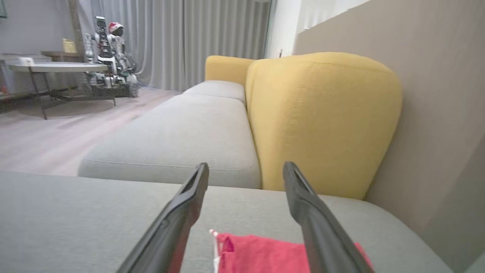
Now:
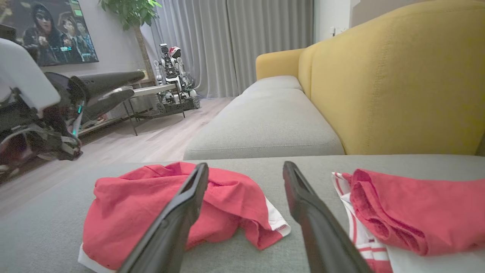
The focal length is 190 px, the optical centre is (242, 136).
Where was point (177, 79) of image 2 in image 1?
[113, 59]
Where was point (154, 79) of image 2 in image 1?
[83, 55]
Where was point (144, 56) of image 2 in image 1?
[75, 25]
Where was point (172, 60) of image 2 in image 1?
[110, 37]
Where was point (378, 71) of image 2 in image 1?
[292, 112]
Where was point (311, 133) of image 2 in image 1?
[230, 156]
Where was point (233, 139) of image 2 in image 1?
[144, 153]
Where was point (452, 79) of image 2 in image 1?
[351, 131]
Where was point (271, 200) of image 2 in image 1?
hidden
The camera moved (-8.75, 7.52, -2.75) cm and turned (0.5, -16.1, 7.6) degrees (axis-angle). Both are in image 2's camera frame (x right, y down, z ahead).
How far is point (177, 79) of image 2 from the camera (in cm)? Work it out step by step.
In image 1: (113, 59)
Lens distortion: small
Without the rotation = (113, 59) rotated by (-0.5, 16.1, -7.6) degrees = (173, 83)
Parallax in x = 173 - 177 = -4 px, too small to triangulate
Estimated depth ≈ 272.5 cm
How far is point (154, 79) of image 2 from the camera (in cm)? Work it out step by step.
In image 1: (83, 55)
Lens distortion: too large to triangulate
Estimated depth ≈ 306.0 cm
